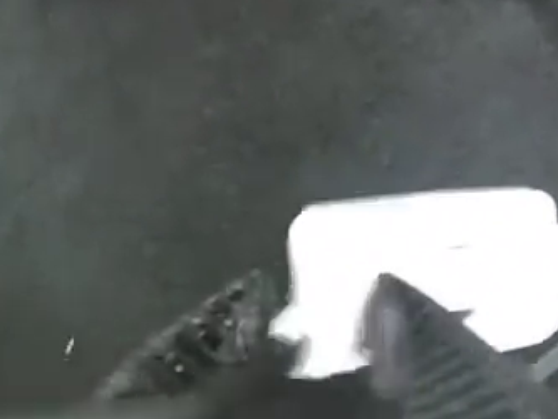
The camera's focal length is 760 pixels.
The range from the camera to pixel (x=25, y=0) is 16 centimeters.
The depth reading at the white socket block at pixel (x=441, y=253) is 14 centimeters.
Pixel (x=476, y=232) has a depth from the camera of 14 centimeters.
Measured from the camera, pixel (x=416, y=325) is 11 centimeters away.
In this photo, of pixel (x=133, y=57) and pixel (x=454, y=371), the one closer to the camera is pixel (x=454, y=371).
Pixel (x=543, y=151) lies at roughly 16 centimeters from the camera.
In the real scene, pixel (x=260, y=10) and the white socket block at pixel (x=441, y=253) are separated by 6 centimeters, point to point.
